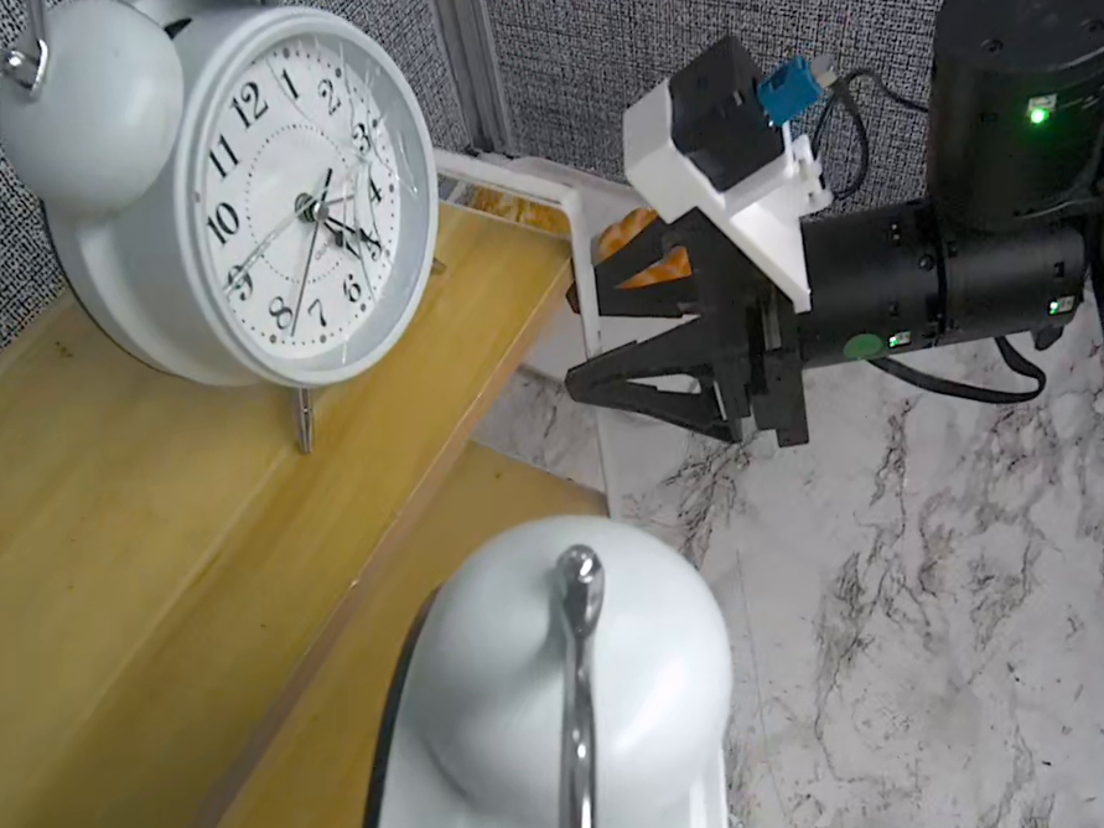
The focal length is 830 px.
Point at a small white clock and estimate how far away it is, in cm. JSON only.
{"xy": [213, 128], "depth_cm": 21.5}
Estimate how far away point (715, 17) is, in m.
0.723
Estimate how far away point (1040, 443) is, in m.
0.634
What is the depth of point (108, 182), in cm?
20.9
